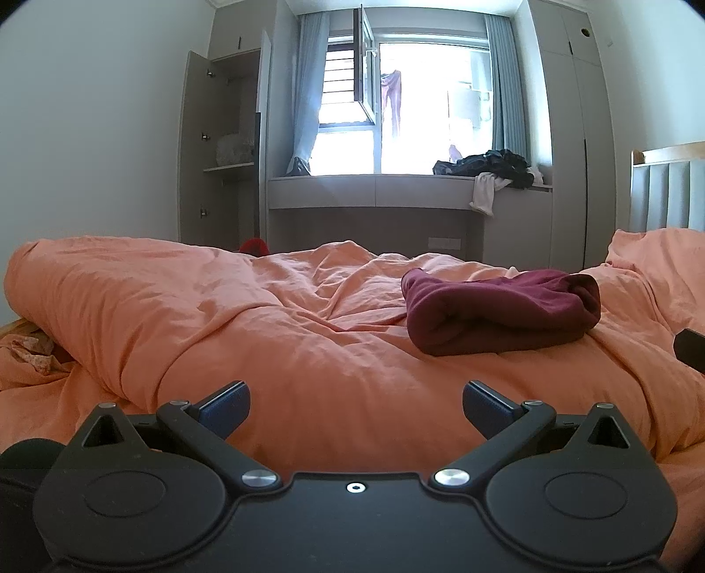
<question>What's the z-distance of the spot at pixel (312, 231) from the camera, in millimetres?</question>
<answer>2508</answer>
<question>What's the z-distance of the spot at pixel (490, 340) from the camera, in millimetres?</question>
<answer>305</answer>
<question>What's the z-distance of the spot at pixel (252, 246) from the camera, in millimetres?</question>
<answer>1416</answer>
<question>What's the z-distance of the spot at pixel (306, 350) from the camera, in millimetres?</question>
<answer>306</answer>
